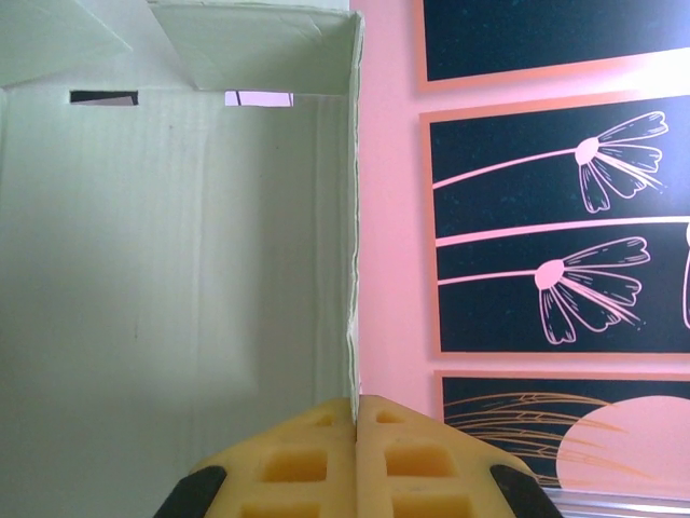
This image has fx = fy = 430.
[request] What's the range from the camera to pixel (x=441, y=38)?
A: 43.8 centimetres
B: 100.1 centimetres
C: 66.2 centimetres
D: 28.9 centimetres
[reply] A: 43.8 centimetres
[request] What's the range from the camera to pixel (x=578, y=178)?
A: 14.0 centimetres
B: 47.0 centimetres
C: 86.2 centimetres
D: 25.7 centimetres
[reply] B: 47.0 centimetres
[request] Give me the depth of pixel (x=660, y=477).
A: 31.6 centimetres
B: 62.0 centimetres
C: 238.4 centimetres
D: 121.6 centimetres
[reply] B: 62.0 centimetres
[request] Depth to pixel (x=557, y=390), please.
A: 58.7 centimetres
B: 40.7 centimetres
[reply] A: 58.7 centimetres
